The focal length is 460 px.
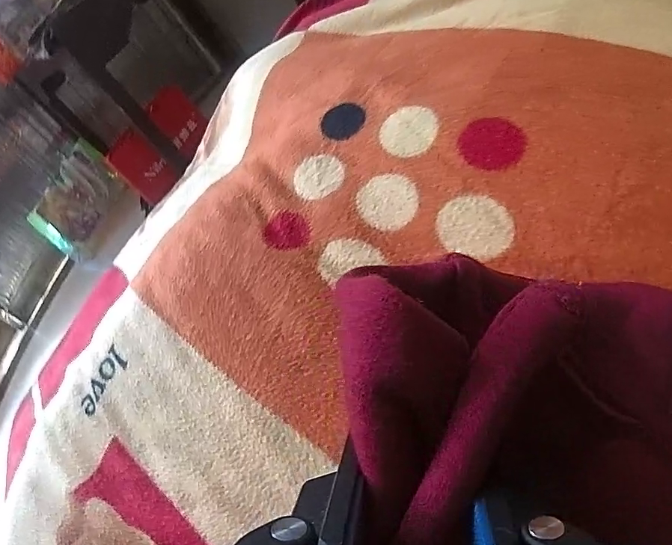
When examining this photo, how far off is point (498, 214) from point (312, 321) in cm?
10.2

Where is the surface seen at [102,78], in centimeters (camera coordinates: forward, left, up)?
(109.6, 66.7, 55.2)

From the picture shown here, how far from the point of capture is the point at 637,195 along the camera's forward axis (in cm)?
14.7

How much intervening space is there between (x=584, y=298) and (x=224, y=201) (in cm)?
23.7

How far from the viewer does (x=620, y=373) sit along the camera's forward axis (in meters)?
0.13

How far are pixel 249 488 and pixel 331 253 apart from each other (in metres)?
0.13

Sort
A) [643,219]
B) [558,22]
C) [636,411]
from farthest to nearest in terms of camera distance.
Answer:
[558,22]
[643,219]
[636,411]

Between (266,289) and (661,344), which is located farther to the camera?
(266,289)

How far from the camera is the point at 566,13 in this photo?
206 millimetres

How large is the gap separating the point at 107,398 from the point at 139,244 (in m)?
0.15

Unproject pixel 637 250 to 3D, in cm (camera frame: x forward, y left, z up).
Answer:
(14.3, -10.8, 1.1)

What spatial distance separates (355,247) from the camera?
9.29 inches

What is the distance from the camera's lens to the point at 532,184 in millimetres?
180

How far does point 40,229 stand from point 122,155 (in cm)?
63.2

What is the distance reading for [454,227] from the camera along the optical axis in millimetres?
204

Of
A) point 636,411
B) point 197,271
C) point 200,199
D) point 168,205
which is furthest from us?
point 168,205

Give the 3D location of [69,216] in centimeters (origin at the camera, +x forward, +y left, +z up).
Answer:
(168.9, 111.7, 25.8)

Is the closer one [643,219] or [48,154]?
[643,219]

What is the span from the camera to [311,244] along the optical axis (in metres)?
0.25

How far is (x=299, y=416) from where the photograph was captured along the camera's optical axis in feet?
0.68

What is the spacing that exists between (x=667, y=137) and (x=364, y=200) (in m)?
0.15

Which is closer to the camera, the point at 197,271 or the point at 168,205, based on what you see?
the point at 197,271

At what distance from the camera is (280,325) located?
235mm
